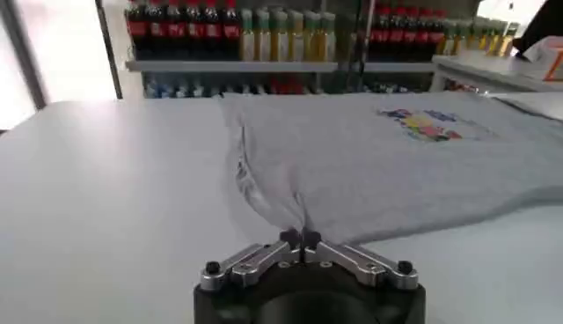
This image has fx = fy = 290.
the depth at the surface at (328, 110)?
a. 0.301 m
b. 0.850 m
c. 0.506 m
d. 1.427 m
c
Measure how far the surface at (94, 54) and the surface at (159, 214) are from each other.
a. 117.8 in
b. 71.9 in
b
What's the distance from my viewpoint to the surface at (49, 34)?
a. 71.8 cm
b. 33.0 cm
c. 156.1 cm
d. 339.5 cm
c
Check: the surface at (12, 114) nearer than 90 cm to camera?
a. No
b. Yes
a
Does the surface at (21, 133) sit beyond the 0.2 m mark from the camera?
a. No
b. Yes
b
